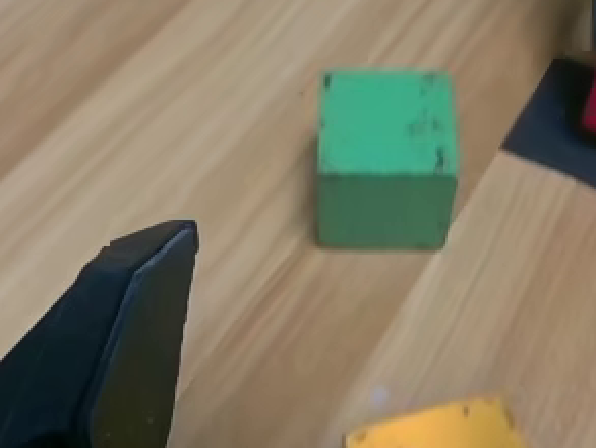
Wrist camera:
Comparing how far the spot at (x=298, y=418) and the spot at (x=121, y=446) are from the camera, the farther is the spot at (x=298, y=418).
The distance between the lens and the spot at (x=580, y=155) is 0.266 meters.
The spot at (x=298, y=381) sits 0.223 meters from the camera.
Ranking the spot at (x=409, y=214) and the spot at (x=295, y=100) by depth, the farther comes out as the spot at (x=295, y=100).
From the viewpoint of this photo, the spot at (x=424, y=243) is 0.242 meters away.
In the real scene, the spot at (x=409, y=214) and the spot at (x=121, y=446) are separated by 0.156 meters, point to point.
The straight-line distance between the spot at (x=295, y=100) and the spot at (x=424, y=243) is 0.075 meters.
